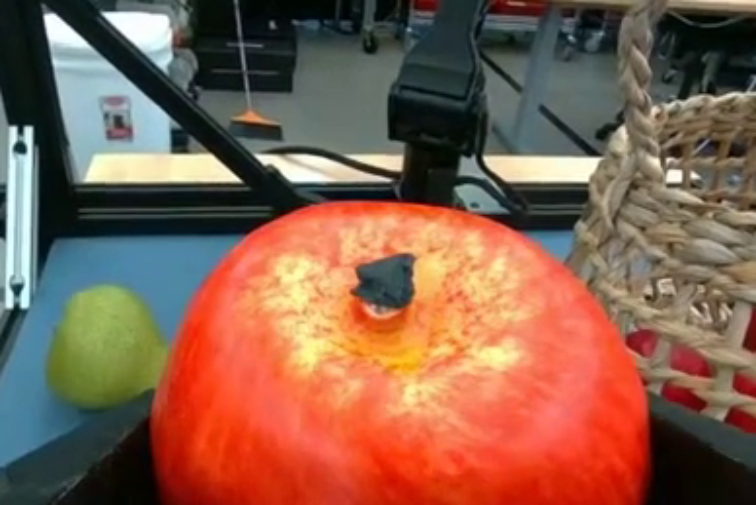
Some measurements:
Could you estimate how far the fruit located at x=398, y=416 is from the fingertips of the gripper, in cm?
4.0
